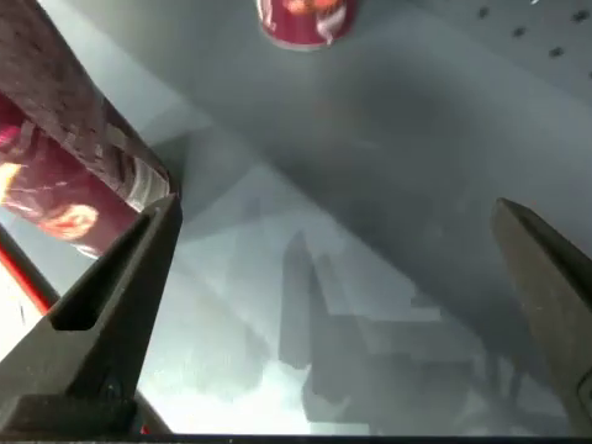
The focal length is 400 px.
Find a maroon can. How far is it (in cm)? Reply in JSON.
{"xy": [305, 24], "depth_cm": 25.6}
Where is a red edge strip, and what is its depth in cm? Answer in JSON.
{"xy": [20, 276], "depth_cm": 22.3}
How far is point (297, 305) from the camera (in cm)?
21.4
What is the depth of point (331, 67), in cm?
26.9
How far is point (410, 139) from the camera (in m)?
0.245
